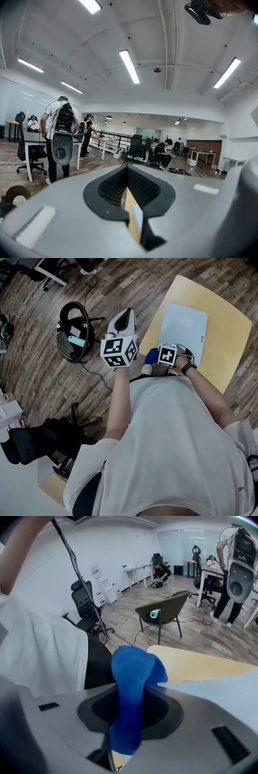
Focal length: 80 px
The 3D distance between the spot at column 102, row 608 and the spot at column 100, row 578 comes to 0.95m.
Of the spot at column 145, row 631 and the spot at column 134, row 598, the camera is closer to the spot at column 145, row 631.
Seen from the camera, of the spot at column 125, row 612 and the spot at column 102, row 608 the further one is the spot at column 102, row 608.
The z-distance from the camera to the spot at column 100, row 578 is 1.82m.
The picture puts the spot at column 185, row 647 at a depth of 0.86m.
